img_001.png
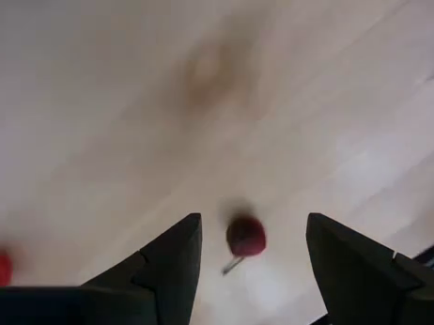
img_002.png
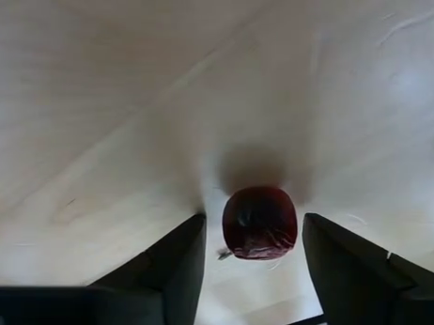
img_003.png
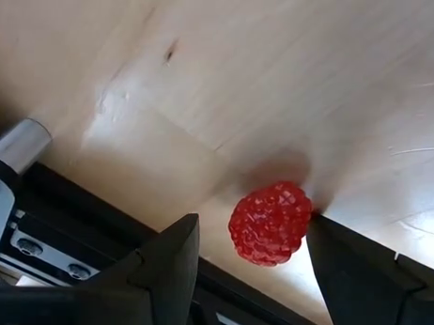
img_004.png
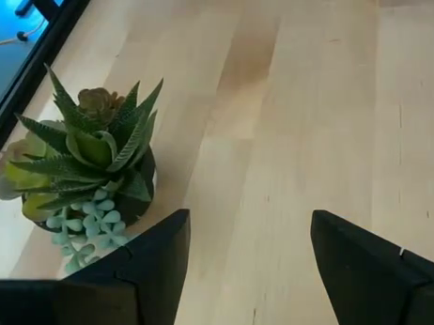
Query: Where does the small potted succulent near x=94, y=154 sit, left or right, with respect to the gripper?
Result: Hmm, left.
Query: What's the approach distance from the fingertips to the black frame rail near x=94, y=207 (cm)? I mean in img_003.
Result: 0.8cm more.
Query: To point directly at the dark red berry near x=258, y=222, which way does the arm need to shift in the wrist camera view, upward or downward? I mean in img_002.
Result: Up, in the image.
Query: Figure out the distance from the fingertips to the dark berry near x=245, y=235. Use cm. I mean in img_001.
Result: About 6.7cm from the dark berry near x=245, y=235.
